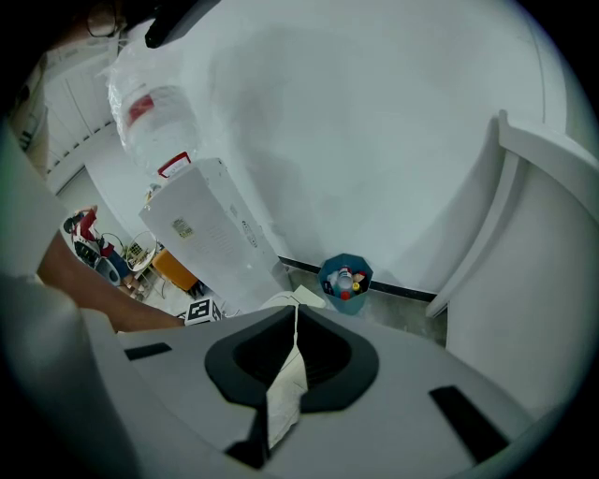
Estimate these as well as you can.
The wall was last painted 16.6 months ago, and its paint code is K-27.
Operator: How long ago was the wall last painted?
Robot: 16.6 months ago
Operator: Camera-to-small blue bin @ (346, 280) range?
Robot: Along the camera's viewing axis, the small blue bin @ (346, 280) is 560 mm out.
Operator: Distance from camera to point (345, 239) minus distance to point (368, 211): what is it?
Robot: The depth gap between point (368, 211) and the farther point (345, 239) is 138 mm.
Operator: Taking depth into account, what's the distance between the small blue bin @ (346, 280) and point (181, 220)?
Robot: The estimated distance from point (181, 220) to the small blue bin @ (346, 280) is 632 mm.
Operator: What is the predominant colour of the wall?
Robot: White
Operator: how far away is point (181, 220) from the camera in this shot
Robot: Point (181, 220) sits 344 mm from the camera.
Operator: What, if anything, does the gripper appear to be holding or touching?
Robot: The gripper appears to be touching a pale, crumpled strip of thin material.
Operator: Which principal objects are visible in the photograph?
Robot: A blue bin containing rubbish, a water dispenser with a large bottle, a white chair-like object, and a person in red
